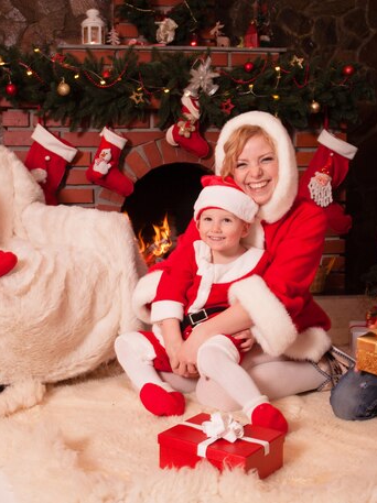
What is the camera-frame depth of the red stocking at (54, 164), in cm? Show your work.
Edge pixels: (69, 143), (46, 203)
Real size across the view ≈ 31.2 cm
Size in the image = √((69 - 46)² + (203 - 143)²) = 64 px
Focal length ≈ 620 px
Distance from the camera = focal length × real size / size in the image = 620 × 31.2 / 64 = 302.2 cm
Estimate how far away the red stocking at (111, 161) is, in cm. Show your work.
Edge pixels: (110, 128), (110, 190)
Real size across the view ≈ 30.3 cm
Size in the image = 190 - 128 = 62 px
Distance from the camera = focal length × real size / size in the image = 620 × 30.3 / 62 = 303.0 cm
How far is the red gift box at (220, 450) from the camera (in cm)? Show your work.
Edge pixels: (156, 437), (283, 451)
Real size across the view ≈ 29.5 cm
Size in the image = √((283 - 156)² + (451 - 437)²) = 128 px
Distance from the camera = focal length × real size / size in the image = 620 × 29.5 / 128 = 142.9 cm
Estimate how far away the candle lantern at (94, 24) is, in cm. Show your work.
Edge pixels: (93, 8), (92, 45)
Real size across the view ≈ 19.7 cm
Size in the image = √((93 - 92)² + (45 - 8)²) = 37 px
Distance from the camera = focal length × real size / size in the image = 620 × 19.7 / 37 = 330.1 cm
